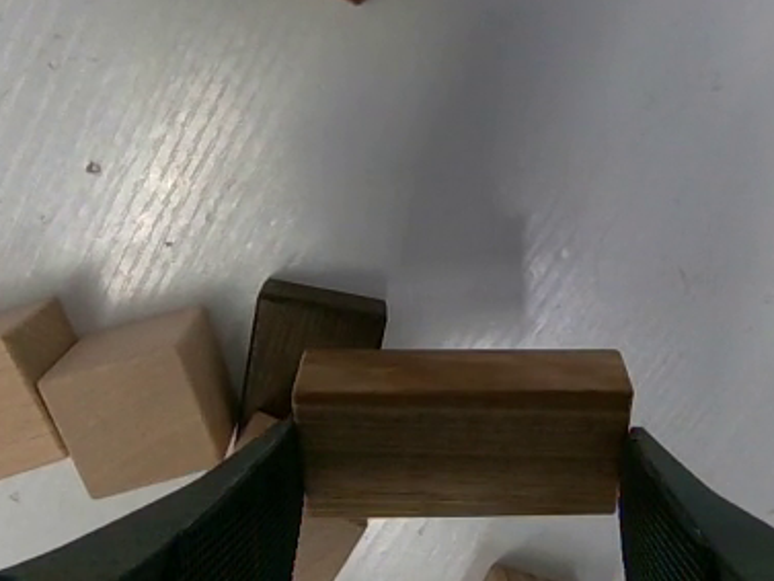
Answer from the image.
[request] At what distance from the camera does the tan block at pixel (138, 399) appear in inches? No need to be exact. Digits only.
[reply] 7
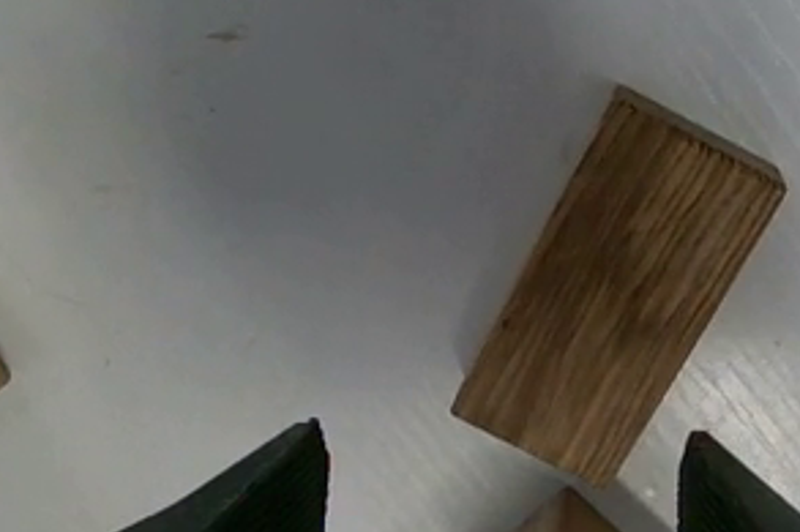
[request] At what distance from the camera does the dark brown wood block at pixel (656, 225) appear in inches? No need to be exact. Digits only.
[reply] 6
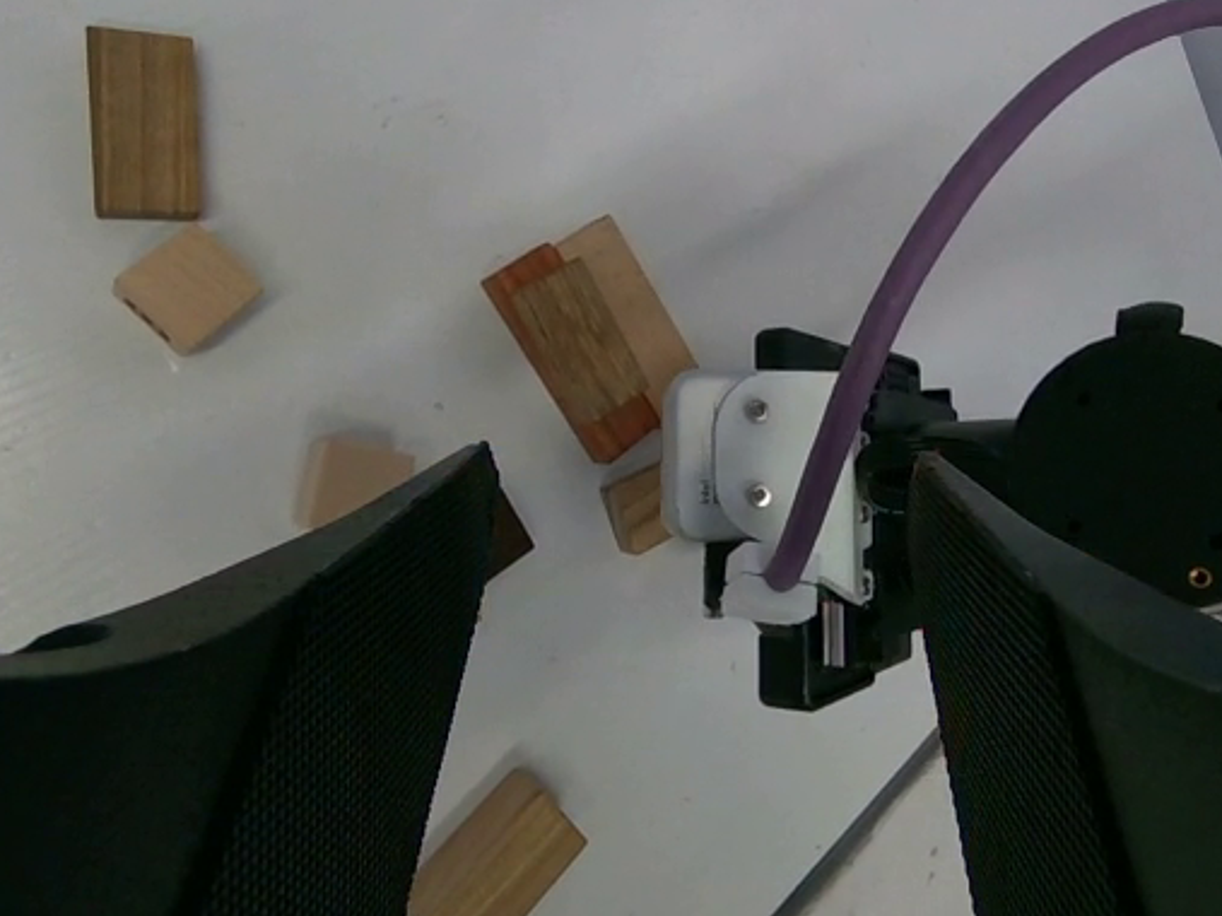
[request] At what distance from the camera does the tan cube at pixel (189, 285) appear in inches? No need to be exact. Digits only.
[reply] 12
